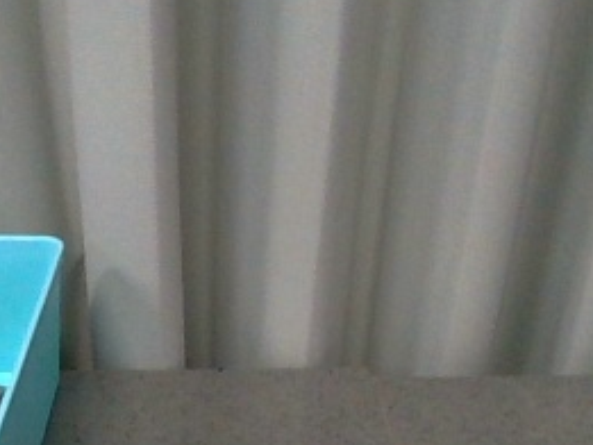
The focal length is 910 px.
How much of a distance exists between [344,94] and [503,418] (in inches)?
9.12

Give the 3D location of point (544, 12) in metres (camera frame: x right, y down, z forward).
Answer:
(0.140, -0.119, 0.562)

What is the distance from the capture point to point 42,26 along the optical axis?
0.566 m

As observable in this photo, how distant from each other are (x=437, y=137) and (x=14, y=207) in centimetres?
28.2

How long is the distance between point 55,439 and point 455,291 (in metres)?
0.287

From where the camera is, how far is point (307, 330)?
0.636m

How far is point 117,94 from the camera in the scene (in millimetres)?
548

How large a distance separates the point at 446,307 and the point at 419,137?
11.9cm

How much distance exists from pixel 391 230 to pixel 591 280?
0.138 meters

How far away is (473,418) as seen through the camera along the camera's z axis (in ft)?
1.947

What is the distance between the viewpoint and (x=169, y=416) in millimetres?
569

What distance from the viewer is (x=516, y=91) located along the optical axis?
22.81 inches

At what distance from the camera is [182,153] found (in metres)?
0.591

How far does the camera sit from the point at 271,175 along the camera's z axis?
0.599 m

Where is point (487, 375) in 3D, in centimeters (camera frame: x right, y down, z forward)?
(13.7, 11.3, 67.1)

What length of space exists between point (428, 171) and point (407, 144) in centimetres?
2.3

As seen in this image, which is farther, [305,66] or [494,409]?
[494,409]

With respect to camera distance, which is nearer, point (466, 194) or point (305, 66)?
point (305, 66)

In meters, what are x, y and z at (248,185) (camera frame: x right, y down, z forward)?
(-0.033, -0.024, 0.611)

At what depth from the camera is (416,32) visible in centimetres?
60.6
